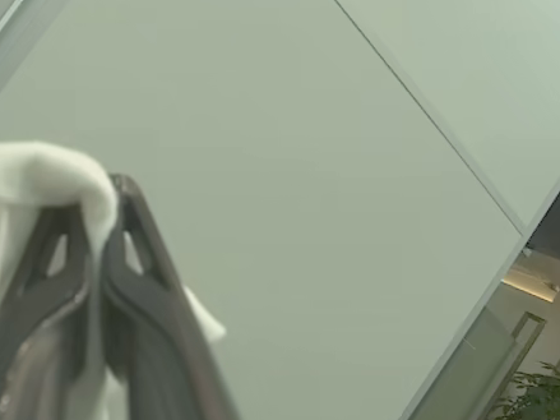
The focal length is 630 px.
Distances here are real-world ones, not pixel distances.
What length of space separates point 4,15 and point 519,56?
933mm

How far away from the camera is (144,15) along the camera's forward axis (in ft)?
2.30

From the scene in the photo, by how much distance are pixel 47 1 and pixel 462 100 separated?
0.76 meters

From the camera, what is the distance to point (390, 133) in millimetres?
1048

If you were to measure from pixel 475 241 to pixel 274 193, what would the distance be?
50.0cm

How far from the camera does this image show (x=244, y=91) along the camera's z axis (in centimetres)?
83.4

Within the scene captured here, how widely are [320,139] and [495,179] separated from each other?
0.44m

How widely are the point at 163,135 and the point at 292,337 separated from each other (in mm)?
396

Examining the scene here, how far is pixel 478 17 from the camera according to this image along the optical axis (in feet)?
3.66

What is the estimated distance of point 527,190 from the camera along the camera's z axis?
1339 millimetres

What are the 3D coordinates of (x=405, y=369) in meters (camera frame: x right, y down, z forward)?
(0.194, 0.259, 1.152)

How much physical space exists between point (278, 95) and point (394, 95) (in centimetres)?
23.0

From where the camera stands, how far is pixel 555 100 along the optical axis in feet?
4.35

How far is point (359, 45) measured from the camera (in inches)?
37.46

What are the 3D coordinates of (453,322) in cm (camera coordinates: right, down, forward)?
(28.8, 19.2, 124.4)

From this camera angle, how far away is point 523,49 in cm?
121.6

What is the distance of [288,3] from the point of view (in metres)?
0.84

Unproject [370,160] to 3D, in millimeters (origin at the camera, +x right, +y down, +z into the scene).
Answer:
(132, -80, 1035)
